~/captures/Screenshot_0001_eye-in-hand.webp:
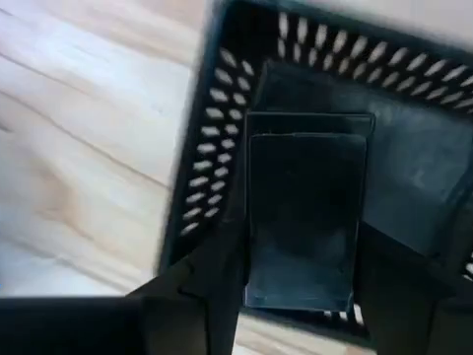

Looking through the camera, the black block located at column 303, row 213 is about 8.8 centimetres away.
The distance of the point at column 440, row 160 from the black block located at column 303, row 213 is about 9.6 centimetres.
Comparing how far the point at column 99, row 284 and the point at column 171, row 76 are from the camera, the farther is the point at column 99, row 284.
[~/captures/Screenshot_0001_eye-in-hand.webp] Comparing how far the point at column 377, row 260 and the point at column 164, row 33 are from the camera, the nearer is the point at column 377, row 260.
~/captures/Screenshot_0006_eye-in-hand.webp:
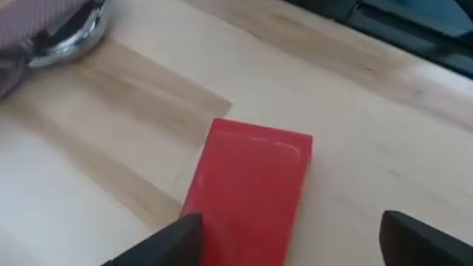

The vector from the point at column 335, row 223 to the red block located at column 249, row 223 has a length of 3.1 centimetres.
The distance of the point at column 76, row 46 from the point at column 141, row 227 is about 8.5 centimetres.
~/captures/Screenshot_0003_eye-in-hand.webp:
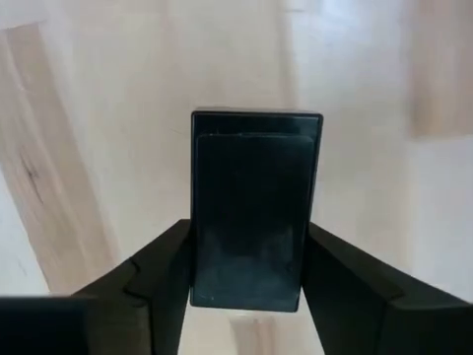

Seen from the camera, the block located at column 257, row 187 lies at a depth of 8.9 centimetres.
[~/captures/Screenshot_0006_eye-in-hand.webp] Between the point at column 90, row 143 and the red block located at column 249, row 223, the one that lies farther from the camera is the point at column 90, row 143.
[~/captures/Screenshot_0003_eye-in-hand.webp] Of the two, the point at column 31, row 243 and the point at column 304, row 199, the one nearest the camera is the point at column 304, row 199.
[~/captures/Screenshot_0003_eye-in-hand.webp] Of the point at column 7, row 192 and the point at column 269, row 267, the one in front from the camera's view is the point at column 269, row 267.
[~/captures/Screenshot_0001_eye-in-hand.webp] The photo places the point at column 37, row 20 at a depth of 15.9 centimetres.
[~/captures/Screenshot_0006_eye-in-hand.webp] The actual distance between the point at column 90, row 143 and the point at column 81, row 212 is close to 2.7 centimetres.
